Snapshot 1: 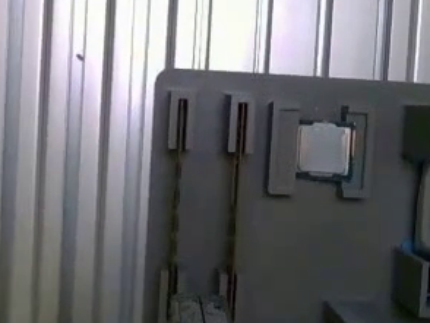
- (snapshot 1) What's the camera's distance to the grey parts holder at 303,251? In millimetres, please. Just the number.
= 380
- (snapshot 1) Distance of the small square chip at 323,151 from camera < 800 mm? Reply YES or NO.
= YES
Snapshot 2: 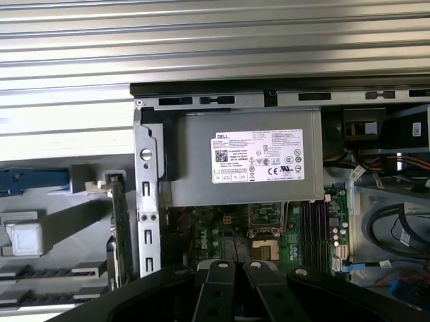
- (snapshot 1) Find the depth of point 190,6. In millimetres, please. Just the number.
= 364
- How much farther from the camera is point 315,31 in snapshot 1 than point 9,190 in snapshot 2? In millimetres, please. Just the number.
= 133
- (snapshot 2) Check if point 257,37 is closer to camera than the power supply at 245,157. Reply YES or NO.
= NO
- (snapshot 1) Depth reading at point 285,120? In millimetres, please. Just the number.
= 364
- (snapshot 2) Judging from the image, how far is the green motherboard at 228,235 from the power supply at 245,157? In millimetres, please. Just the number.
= 174
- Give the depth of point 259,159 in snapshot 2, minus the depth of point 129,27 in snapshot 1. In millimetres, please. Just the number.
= -138
